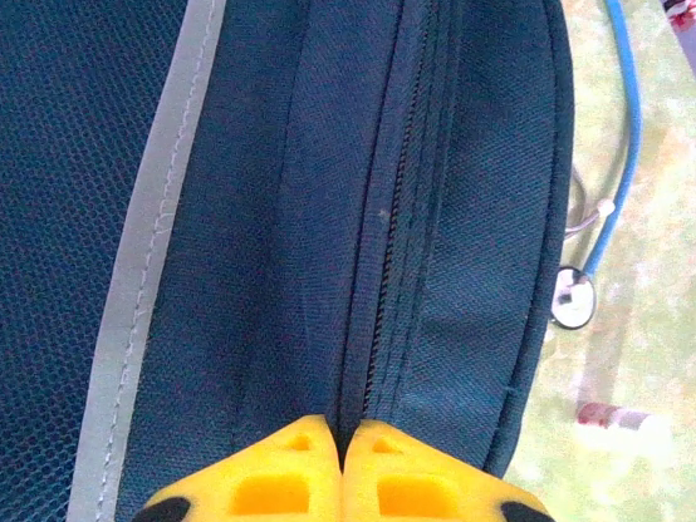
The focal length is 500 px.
**In this picture, how far from the camera is the point at (513,112)?
[A] 2.7 inches
[B] 8.1 inches
[C] 5.6 inches
[D] 3.9 inches**
C

**From the camera's viewpoint, is the point at (185,462) closer in than the point at (476,473)?
[A] No
[B] Yes**
A

**Find the depth of the point at (522,221).
[A] 1.9 inches
[B] 3.2 inches
[C] 5.5 inches
[D] 1.1 inches**
C

**Where along the depth axis is the point at (254,409), counting from the camera?
[A] 10.2 inches
[B] 4.8 inches**
B

**I'd like to know the distance between the point at (254,409) and the point at (476,473).
[A] 6.5 inches
[B] 2.6 inches
[C] 4.1 inches
[D] 1.7 inches**
B

**quick q: the point at (48,211) under 7 inches from the cam?
[A] Yes
[B] No**
A

**distance the point at (185,462) and the point at (513,112)
[A] 18.4 inches
[B] 12.0 inches
[C] 5.1 inches
[D] 7.8 inches**
C

